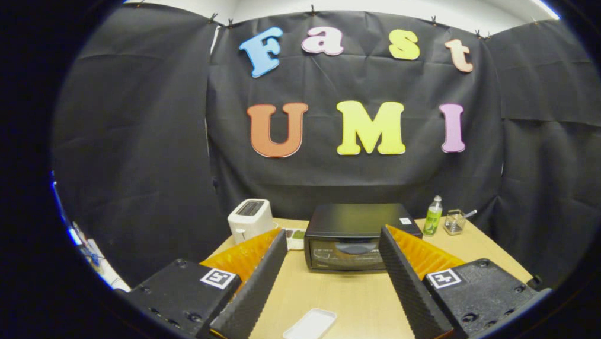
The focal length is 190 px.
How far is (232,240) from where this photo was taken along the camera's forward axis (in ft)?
2.365

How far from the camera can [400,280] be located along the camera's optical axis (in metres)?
0.079

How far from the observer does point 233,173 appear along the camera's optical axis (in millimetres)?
1001

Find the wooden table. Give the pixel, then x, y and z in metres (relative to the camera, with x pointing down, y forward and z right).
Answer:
[360,295], at (0.417, 0.403, 0.141)

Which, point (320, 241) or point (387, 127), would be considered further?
point (387, 127)

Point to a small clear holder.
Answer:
(454, 222)

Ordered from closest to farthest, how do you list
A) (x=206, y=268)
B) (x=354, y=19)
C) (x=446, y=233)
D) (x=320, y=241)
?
(x=206, y=268) → (x=320, y=241) → (x=446, y=233) → (x=354, y=19)

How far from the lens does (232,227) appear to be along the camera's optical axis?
0.629 meters

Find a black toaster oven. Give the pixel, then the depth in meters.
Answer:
(354, 235), 0.460 meters

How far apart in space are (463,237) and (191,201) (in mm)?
1251

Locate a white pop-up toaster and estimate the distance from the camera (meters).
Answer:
[251, 218], 0.634 meters

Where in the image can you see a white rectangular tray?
[310, 326]

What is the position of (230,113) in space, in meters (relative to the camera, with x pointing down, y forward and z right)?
(-0.324, 0.913, -0.377)

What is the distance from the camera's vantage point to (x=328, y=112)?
89.4cm

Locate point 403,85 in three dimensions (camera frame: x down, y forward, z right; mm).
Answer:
(-504, 801, 527)

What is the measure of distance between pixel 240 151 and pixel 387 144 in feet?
2.447

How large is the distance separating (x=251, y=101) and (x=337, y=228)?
31.92 inches

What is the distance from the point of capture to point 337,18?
2.481ft

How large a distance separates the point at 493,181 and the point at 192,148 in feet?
5.674

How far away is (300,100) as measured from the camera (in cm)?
89.9

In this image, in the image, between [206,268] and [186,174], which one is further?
[186,174]

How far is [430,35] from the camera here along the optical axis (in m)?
0.662
